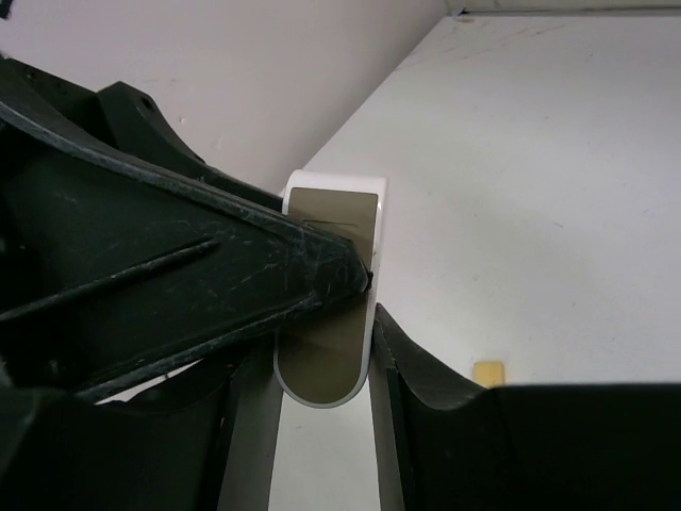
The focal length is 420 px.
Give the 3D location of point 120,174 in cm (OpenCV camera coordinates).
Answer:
(-5.0, -1.9, 9.4)

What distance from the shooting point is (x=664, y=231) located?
32.6 cm

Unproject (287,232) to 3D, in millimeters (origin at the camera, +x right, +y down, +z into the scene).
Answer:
(-12, -6, 93)

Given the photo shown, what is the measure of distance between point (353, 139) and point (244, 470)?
23.14 inches

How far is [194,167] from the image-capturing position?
0.153 metres

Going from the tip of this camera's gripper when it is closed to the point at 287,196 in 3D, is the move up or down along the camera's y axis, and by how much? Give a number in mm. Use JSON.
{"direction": "up", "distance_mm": 36}

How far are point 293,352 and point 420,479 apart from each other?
0.059m

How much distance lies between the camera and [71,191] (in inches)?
3.77

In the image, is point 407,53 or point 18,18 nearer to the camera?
point 18,18

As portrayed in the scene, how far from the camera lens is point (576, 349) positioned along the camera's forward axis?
31.6cm

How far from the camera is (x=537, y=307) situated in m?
0.349

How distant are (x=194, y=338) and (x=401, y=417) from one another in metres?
0.051

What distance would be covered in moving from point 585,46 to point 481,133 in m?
0.152

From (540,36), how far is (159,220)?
1.949 ft

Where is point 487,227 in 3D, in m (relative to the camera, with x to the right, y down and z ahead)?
(0.145, -0.031, 0.419)

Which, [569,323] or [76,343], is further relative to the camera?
[569,323]

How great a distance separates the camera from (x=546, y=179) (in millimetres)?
411

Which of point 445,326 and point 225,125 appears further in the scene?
point 225,125

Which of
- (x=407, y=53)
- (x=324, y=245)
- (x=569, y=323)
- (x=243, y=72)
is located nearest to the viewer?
(x=324, y=245)

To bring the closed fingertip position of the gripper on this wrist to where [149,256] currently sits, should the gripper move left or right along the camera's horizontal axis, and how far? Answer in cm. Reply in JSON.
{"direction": "left", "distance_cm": 3.9}

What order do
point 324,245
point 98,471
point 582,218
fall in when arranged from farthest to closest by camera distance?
point 582,218, point 324,245, point 98,471

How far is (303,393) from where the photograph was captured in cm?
11.5

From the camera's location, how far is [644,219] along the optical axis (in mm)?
339

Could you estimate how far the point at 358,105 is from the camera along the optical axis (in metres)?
0.704

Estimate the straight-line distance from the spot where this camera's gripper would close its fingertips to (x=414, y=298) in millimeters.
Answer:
282

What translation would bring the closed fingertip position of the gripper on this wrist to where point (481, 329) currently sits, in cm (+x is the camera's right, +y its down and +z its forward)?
(12.6, 4.3, 21.6)

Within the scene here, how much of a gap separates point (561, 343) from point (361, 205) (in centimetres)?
28.2
